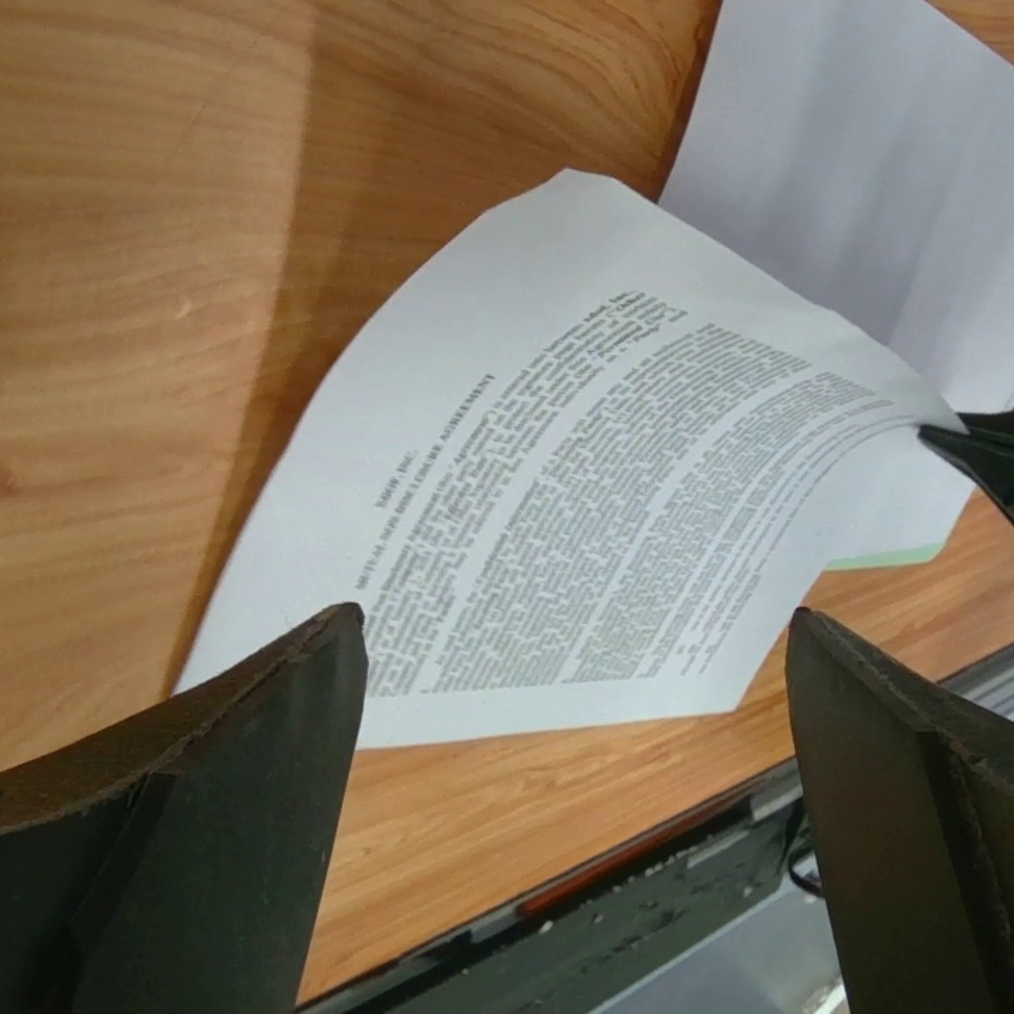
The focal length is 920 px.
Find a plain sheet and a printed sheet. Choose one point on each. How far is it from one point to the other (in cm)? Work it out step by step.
Plain sheet: at (914, 169), depth ≈ 32.6 cm
Printed sheet: at (617, 507), depth ≈ 32.3 cm
Gap across the image ≈ 16.1 cm
Depth gap = 32.6 - 32.3 = 0.3 cm
Straight-line distance = sqrt(gap across the image^2 + depth gap^2) = sqrt(16.1^2 + 0.3^2) = 16.1 cm
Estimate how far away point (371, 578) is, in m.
0.270
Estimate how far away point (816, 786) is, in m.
0.129
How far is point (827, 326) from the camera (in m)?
0.336
